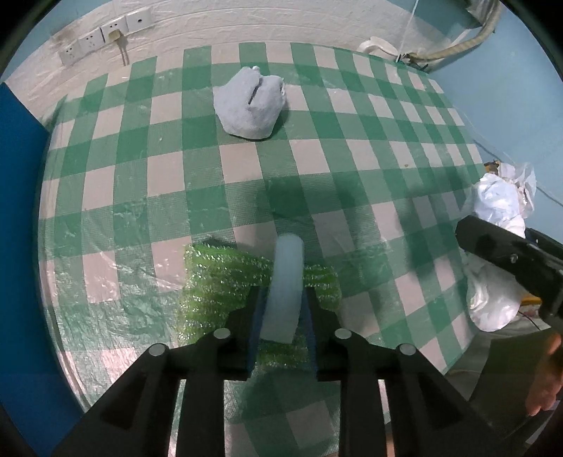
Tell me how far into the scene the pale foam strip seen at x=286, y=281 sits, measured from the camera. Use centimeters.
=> 12.4 cm
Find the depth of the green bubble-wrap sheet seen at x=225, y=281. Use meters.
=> 0.127 m
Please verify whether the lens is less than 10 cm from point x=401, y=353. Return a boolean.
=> true
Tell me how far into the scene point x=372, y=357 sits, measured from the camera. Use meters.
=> 0.067 m
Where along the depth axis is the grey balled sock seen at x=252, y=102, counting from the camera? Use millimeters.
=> 128 mm
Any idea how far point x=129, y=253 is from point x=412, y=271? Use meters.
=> 0.235 m
